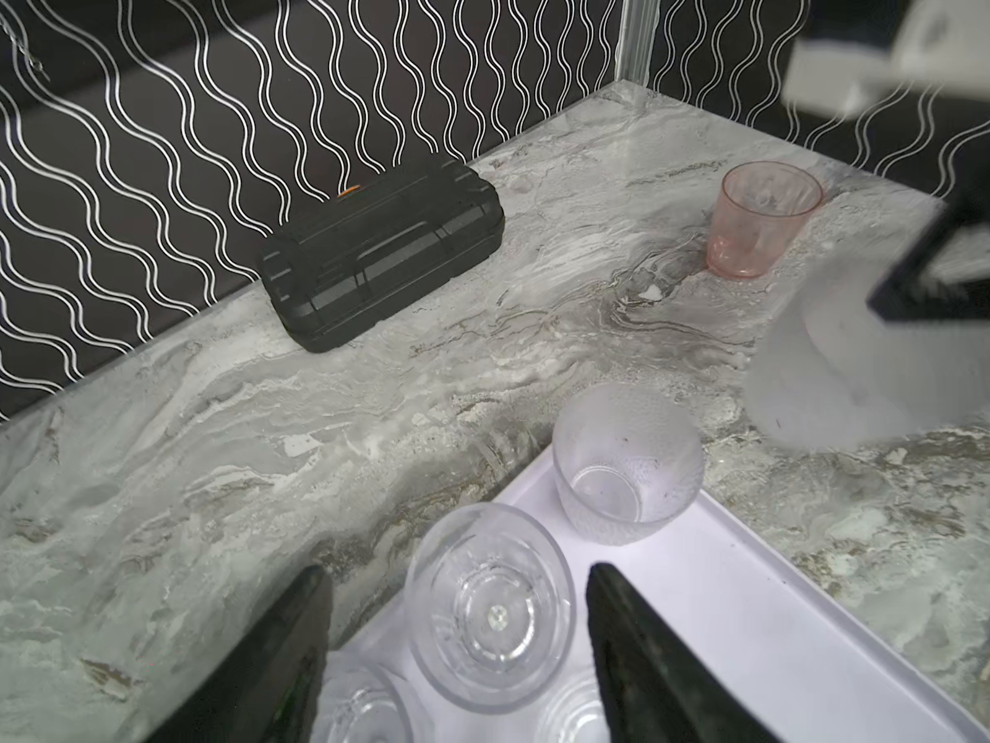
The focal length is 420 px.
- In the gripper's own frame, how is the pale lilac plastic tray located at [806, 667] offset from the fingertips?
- Go 196mm to the right, 169mm down and 72mm forward.
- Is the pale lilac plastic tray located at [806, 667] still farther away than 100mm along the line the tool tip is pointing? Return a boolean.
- false
